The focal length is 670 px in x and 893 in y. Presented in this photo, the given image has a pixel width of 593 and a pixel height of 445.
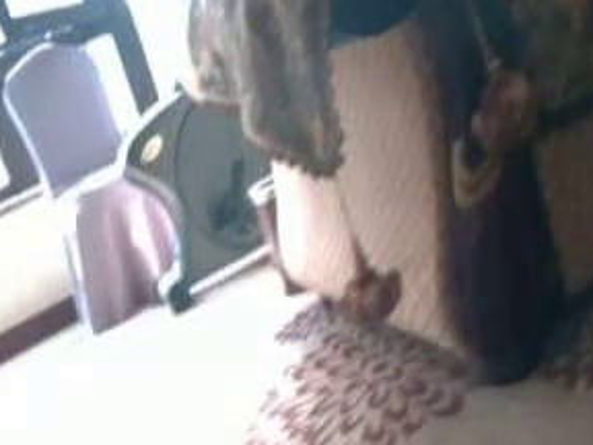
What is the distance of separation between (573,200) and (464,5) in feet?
0.991

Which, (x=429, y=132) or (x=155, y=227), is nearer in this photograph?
(x=429, y=132)

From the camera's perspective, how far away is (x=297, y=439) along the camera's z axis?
1.196 m

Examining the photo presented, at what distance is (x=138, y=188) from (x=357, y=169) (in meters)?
1.574

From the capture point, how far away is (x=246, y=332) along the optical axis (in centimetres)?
188.9

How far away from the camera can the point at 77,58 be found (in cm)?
322.3

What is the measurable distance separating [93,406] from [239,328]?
0.415 metres

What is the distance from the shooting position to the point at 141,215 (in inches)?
108.92

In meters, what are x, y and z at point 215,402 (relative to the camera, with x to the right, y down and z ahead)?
(-0.174, 0.302, 1.547)

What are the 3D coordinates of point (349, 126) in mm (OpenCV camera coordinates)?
(88, -116, 1099)

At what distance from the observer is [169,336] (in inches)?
87.07

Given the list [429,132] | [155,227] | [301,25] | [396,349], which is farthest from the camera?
[155,227]

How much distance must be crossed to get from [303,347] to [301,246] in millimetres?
180

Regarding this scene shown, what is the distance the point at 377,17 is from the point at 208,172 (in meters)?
1.732

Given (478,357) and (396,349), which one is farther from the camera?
(396,349)

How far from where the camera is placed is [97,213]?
109.83 inches

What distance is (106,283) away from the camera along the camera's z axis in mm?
2796

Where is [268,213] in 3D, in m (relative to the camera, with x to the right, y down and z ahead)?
(-0.069, -0.018, 1.944)

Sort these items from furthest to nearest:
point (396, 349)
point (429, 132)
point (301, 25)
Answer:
point (396, 349) → point (429, 132) → point (301, 25)

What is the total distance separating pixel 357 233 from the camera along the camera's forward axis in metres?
1.157

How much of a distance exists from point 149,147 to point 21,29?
108.6 centimetres

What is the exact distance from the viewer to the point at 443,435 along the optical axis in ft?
3.186
